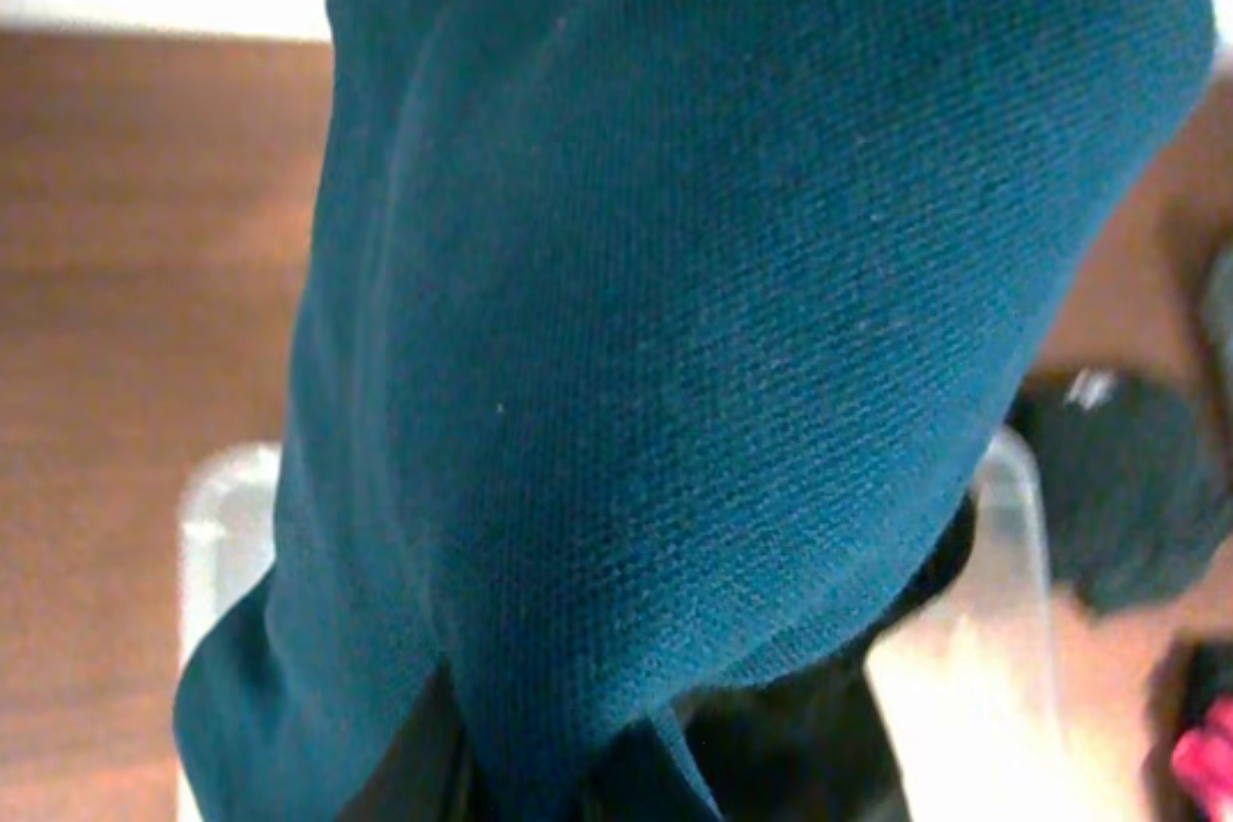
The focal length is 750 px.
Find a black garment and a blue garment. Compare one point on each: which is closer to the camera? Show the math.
Black garment: pixel (1142, 513), depth ≈ 48.5 cm
Blue garment: pixel (673, 359), depth ≈ 6.9 cm
Comparison: 6.9 < 48.5
Closer to the camera: blue garment
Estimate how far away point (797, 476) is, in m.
0.07
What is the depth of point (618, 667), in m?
0.07
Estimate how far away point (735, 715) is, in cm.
40.6
